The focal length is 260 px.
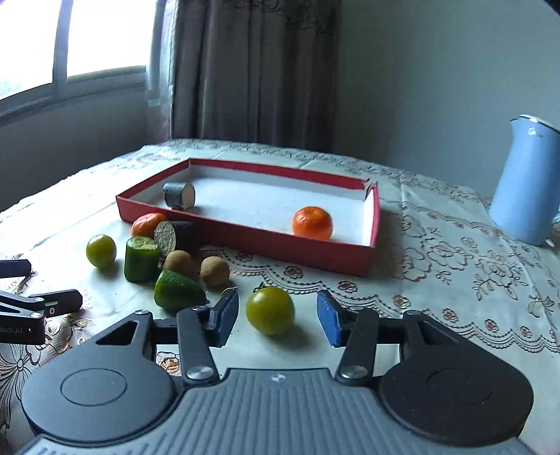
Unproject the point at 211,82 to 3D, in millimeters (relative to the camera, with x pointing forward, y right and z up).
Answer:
(773, -226, 516)

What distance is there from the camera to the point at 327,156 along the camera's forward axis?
634mm

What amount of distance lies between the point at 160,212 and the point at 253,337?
17.5 cm

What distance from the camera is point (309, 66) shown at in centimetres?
108.1

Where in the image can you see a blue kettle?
[525,182]

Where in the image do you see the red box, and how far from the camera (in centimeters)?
(244, 241), 25.8 centimeters

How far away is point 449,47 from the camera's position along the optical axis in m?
0.718

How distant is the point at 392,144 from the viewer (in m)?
1.104

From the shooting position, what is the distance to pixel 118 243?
26.5 cm

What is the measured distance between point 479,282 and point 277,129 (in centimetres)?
100.2

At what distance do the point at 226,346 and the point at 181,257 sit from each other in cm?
8.9

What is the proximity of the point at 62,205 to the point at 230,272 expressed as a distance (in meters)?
0.368

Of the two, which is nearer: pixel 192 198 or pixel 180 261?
pixel 180 261

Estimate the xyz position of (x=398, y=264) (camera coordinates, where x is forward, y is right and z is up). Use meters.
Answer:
(0.260, 0.131, -0.034)

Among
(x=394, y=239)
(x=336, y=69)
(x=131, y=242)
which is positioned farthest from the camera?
(x=336, y=69)

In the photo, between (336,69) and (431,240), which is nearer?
(431,240)

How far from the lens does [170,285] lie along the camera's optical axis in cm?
18.2

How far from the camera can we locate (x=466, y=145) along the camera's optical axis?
843mm

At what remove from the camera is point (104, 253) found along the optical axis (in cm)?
21.8
